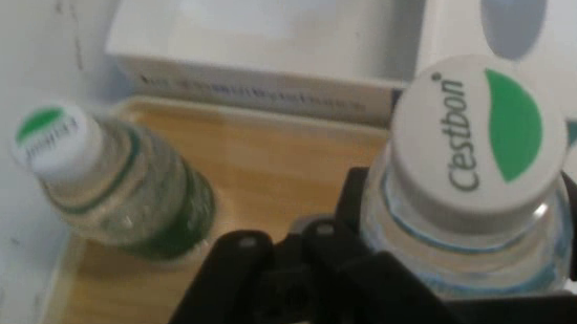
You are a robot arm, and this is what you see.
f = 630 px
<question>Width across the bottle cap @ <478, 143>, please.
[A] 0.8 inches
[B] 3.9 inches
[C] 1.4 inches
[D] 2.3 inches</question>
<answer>C</answer>
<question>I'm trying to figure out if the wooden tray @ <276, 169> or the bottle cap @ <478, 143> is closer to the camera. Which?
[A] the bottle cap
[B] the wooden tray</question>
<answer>A</answer>
